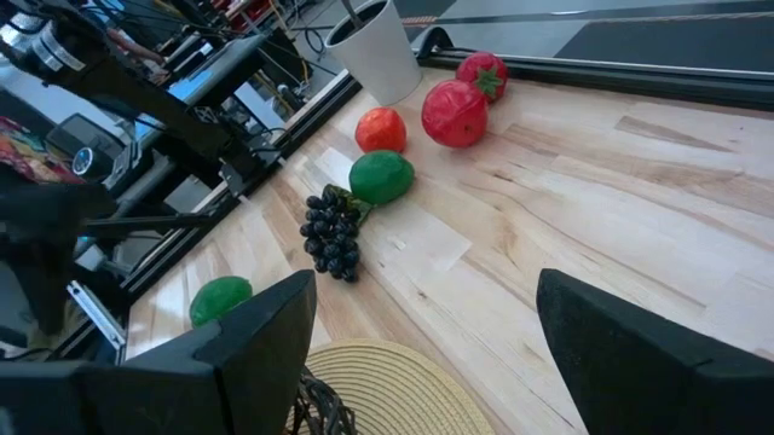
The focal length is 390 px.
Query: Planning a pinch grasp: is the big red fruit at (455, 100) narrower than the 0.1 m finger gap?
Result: Yep.
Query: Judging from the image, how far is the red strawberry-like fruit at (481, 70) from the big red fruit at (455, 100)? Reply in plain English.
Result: From the red strawberry-like fruit at (481, 70) to the big red fruit at (455, 100) it is 0.074 m.
